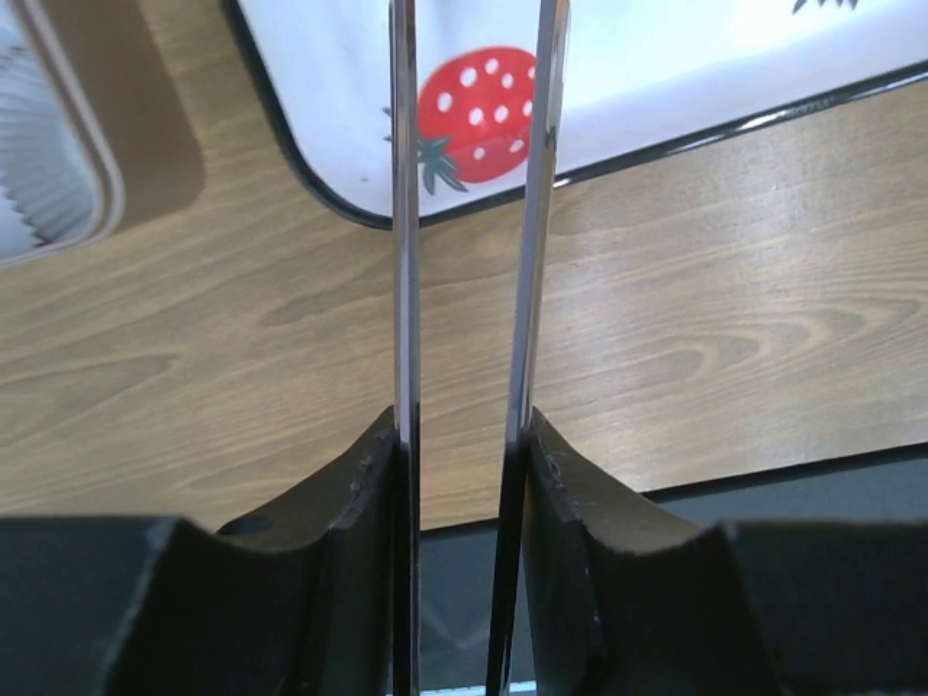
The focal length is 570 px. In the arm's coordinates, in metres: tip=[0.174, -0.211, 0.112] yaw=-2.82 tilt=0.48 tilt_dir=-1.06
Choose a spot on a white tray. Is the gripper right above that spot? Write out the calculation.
White tray: pixel (669, 76)
Spot straight below the gripper: (487, 296)
Offset right in the image ≈ 0.064 m
Offset up in the image ≈ 0.085 m
Image right, in the arm's axes = (cos(yaw), sin(yaw)) = (cos(-2.82), sin(-2.82)) = (-0.949, -0.316)
Image up, in the arm's axes = (-sin(yaw), cos(yaw)) = (0.316, -0.949)
Move = offset right * image right + offset up * image up = 0.064 * (-0.949, -0.316) + 0.085 * (0.316, -0.949) = (-0.034, -0.101) m
New position = tip + move = (0.174, -0.211) + (-0.034, -0.101) = (0.140, -0.312) m
Distance to move = sqrt((-0.034)^2 + (-0.101)^2) = 0.107 m
Lined up (within 0.02 m)? 0.107 >= 0.02, so no
